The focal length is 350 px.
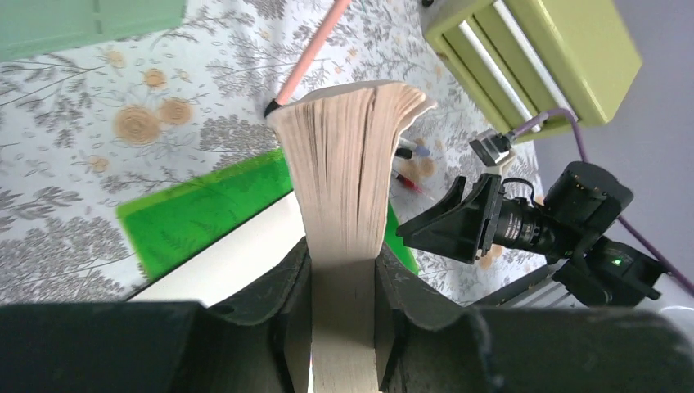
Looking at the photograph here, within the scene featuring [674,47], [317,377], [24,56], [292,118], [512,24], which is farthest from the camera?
[674,47]

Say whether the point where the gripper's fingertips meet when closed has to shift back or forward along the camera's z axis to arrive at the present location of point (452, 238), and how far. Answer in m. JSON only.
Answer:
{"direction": "forward", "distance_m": 0.249}

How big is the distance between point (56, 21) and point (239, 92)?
170 mm

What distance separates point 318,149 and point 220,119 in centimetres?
33.5

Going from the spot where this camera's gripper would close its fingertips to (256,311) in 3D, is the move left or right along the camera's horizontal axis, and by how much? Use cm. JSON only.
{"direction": "left", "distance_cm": 1.7}

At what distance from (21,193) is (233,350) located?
1.222 feet

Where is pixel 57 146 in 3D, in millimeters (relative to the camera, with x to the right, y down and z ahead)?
(-267, -49, 319)

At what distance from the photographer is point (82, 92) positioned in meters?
0.333

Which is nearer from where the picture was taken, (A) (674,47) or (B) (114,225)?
(B) (114,225)

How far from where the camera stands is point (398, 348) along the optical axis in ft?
0.217

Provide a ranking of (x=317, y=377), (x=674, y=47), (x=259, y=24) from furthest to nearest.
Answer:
(x=674, y=47) > (x=259, y=24) > (x=317, y=377)

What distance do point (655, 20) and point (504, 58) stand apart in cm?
26.0

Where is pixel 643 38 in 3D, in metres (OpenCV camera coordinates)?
(0.501, -0.274, 0.592)

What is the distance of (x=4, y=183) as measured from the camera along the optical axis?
298 mm

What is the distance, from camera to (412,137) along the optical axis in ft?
1.836

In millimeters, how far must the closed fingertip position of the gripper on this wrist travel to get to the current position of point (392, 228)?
376

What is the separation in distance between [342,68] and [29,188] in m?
0.378

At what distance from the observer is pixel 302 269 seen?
103 millimetres

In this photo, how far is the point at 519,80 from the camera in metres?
0.590

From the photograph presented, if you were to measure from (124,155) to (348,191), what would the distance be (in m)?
0.328

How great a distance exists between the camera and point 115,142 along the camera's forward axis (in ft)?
1.127

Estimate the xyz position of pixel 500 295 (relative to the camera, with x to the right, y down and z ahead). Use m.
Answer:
(0.282, 0.176, 0.651)

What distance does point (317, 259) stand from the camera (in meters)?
0.117

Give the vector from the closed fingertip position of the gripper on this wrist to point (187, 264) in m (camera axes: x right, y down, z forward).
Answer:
(-0.164, 0.047, 0.211)

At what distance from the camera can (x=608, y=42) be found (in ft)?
1.738

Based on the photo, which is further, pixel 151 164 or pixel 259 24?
pixel 259 24

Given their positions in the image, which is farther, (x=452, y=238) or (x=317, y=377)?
(x=452, y=238)
